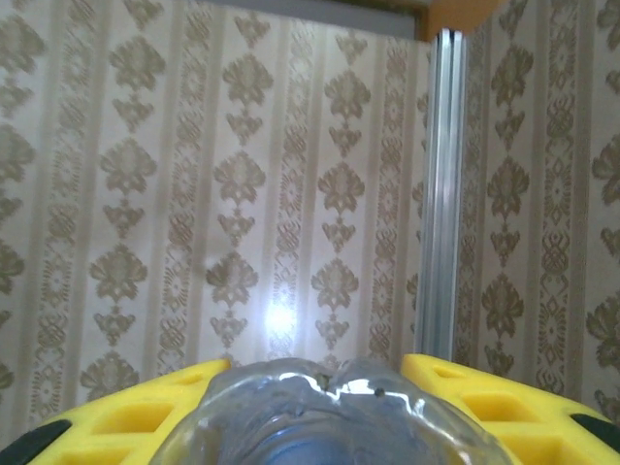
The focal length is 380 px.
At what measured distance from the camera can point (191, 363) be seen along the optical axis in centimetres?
49.1

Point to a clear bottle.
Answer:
(319, 421)

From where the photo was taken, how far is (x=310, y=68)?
0.529m

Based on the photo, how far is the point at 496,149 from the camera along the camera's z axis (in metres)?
0.458

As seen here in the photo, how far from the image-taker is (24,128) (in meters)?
0.458

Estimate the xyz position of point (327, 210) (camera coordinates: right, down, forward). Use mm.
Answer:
(24, -31, 530)

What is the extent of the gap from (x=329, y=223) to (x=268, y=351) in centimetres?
19.3

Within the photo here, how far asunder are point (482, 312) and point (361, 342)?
6.61 inches

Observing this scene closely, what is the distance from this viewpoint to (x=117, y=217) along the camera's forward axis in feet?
1.566

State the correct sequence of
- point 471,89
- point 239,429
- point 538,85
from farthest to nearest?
point 471,89, point 538,85, point 239,429

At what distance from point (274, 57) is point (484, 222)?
356 mm

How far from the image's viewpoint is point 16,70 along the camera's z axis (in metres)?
0.458

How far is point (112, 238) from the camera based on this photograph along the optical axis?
47.5 cm

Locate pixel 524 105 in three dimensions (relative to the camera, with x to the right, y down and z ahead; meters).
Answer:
(0.239, -0.142, 0.417)

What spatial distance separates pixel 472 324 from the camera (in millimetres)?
481

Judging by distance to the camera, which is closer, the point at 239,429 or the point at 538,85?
the point at 239,429

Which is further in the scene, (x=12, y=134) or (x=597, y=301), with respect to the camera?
(x=12, y=134)

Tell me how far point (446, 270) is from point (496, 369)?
5.63 inches
